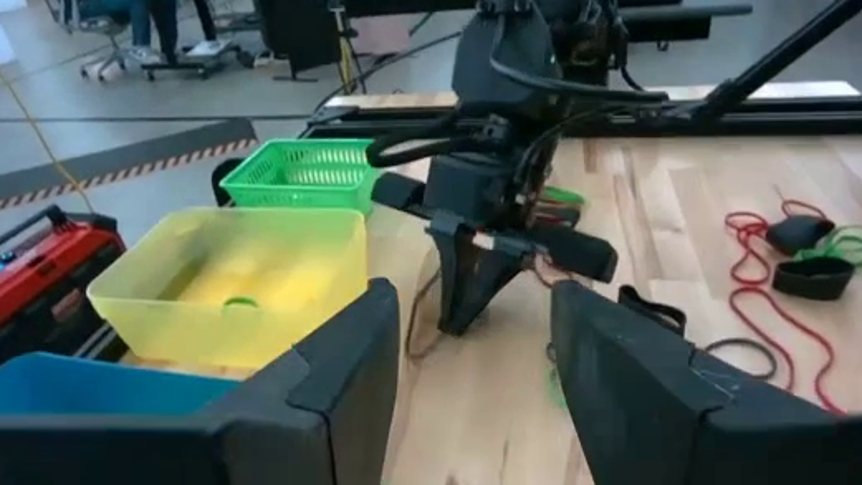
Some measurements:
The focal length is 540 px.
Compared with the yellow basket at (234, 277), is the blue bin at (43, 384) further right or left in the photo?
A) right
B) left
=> B)
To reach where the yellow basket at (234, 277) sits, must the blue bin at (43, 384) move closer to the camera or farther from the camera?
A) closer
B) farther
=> B)
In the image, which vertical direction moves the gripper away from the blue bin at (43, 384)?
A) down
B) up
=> B)
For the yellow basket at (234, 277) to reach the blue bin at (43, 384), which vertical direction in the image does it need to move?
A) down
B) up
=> A)
